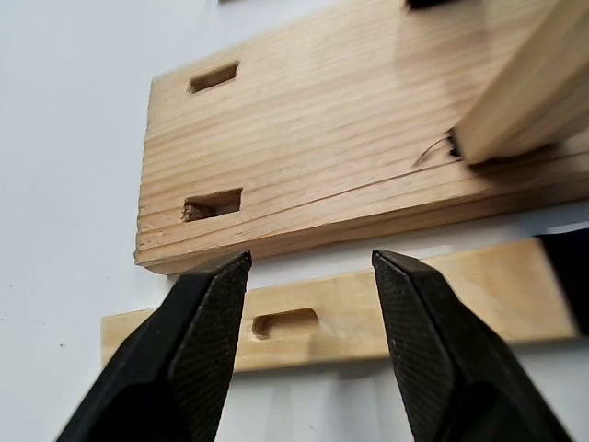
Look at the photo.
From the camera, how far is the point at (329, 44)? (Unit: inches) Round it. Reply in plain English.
It's about 7 inches away.
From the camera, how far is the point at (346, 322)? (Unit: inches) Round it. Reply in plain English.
It's about 5 inches away.
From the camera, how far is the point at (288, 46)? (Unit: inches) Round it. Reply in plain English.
It's about 7 inches away.
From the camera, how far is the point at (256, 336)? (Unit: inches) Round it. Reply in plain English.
It's about 5 inches away.
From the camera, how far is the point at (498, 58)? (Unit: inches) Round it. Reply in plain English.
It's about 5 inches away.
